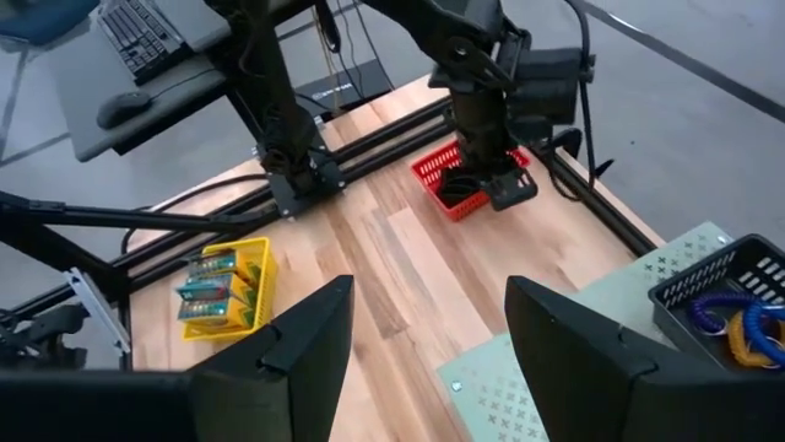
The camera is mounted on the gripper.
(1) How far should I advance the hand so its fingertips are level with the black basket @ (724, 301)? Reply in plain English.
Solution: It's 20.9 cm.
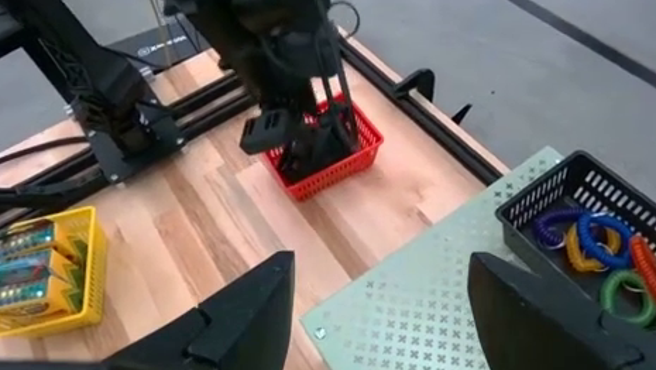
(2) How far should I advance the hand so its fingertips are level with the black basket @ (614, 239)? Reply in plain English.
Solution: It's 27.1 cm.
